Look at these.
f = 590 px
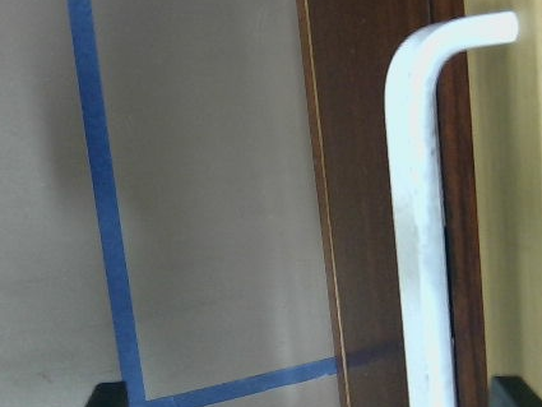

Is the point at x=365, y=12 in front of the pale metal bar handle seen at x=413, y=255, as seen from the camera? No.
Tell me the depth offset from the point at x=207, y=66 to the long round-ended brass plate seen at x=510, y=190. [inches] -4.7 in.
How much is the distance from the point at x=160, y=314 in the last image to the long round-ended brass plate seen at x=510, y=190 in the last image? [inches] 7.4 in.
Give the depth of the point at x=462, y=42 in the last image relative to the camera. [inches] 5.6 in.
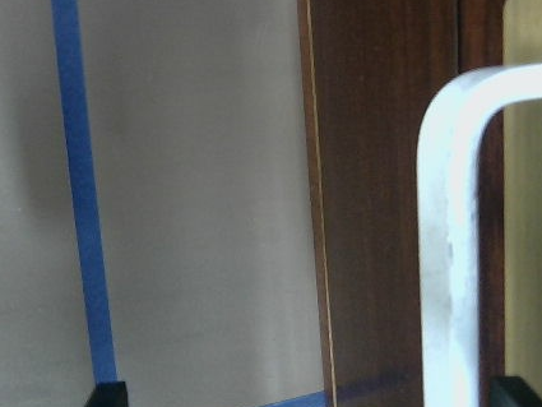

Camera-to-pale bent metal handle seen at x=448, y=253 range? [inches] 5.1 in.
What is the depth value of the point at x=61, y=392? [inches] 10.4 in.
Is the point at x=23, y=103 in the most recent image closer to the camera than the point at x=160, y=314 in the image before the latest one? Yes.
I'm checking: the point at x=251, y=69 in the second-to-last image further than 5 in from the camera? Yes.
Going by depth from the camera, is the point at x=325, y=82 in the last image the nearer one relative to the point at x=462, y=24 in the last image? No.
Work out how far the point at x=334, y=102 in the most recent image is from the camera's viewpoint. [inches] 9.8 in.
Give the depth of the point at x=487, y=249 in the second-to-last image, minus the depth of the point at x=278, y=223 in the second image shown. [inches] -4.4 in.
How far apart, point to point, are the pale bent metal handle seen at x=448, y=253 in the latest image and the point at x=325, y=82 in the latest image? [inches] 5.5 in.
